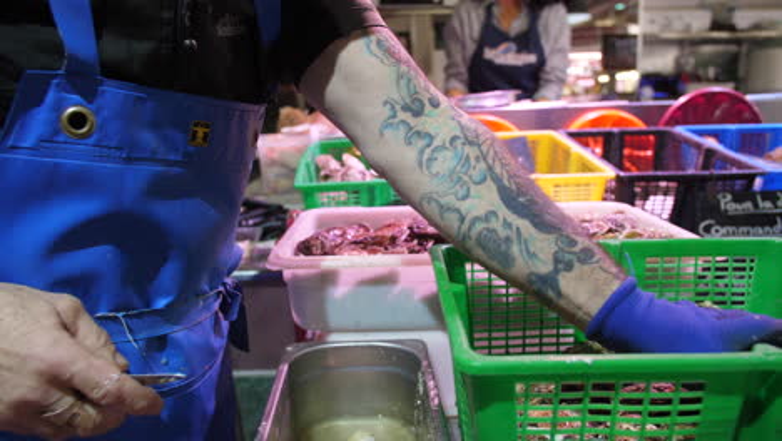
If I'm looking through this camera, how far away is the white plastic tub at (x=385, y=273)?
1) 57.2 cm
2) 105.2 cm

2

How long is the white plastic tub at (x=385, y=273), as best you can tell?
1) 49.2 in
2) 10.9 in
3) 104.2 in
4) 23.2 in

4

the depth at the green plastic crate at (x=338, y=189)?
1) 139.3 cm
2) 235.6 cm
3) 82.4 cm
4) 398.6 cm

1

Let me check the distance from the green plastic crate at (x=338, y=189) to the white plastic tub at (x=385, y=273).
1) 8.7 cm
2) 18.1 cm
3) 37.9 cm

3

